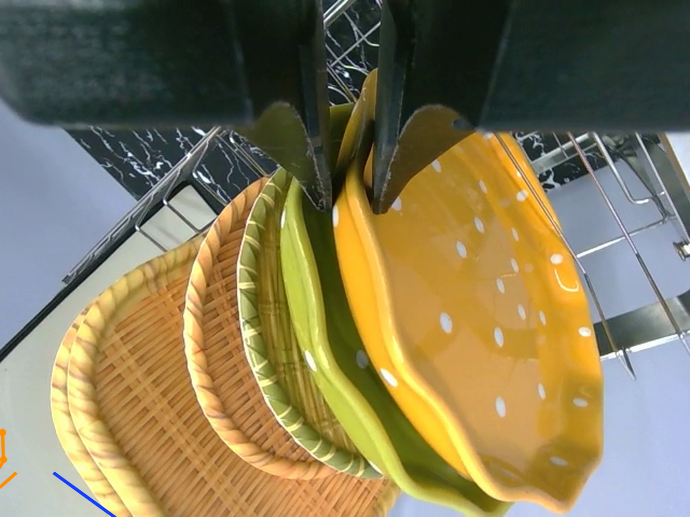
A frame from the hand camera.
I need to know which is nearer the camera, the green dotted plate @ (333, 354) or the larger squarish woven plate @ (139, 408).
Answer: The green dotted plate
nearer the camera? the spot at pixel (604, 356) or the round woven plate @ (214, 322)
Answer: The round woven plate @ (214, 322)
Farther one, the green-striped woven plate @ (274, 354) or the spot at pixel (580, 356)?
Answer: The spot at pixel (580, 356)
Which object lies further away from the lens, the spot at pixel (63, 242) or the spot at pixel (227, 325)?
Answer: The spot at pixel (63, 242)
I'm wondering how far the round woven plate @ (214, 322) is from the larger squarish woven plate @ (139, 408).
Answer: 5 cm
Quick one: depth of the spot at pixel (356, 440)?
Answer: 14 cm
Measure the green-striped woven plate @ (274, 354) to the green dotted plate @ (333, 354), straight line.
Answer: 5 cm
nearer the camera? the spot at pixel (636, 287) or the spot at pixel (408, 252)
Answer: The spot at pixel (408, 252)
